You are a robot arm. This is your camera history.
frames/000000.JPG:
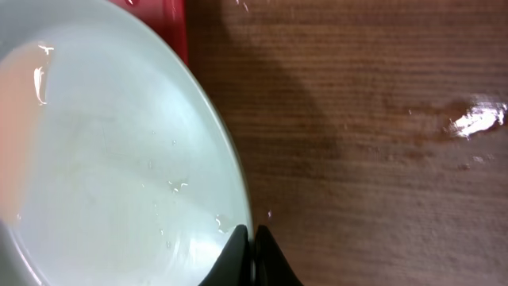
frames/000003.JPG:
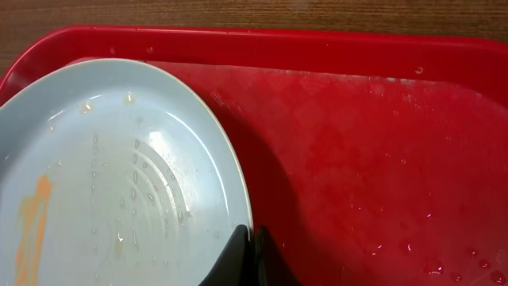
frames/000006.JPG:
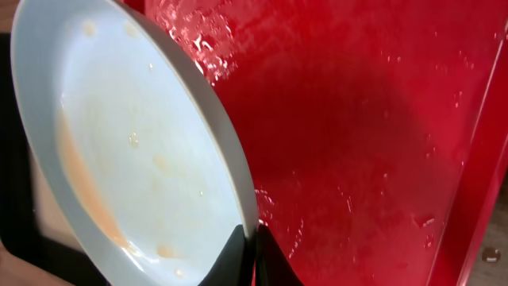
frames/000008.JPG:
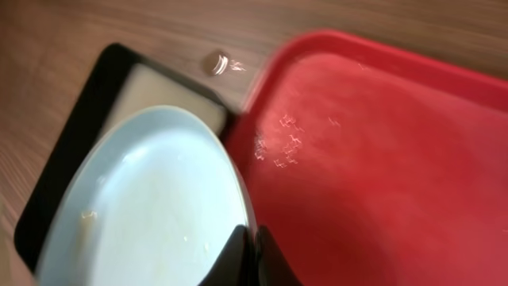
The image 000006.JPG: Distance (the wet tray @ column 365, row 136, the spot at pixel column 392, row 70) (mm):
50
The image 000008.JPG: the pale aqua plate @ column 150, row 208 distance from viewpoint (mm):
167
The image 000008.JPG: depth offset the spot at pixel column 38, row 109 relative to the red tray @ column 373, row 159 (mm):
172
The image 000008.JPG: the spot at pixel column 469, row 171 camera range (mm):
178
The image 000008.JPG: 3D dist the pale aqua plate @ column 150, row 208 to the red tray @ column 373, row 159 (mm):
167
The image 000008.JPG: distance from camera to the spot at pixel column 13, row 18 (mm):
437
